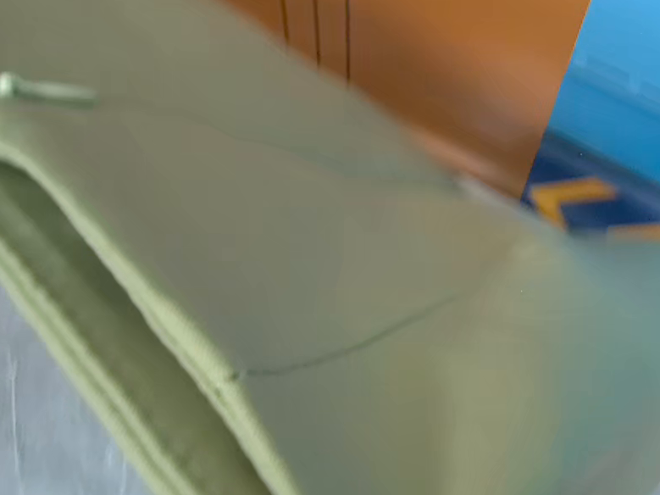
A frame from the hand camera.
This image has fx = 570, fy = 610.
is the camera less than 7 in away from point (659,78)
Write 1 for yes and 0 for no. 0
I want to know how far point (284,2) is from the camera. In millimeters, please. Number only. 564
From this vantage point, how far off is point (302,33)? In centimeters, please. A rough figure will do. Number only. 58
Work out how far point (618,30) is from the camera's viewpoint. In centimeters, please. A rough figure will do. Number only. 37
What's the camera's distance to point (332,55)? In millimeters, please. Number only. 571
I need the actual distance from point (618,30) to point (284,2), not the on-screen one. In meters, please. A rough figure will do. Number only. 0.32
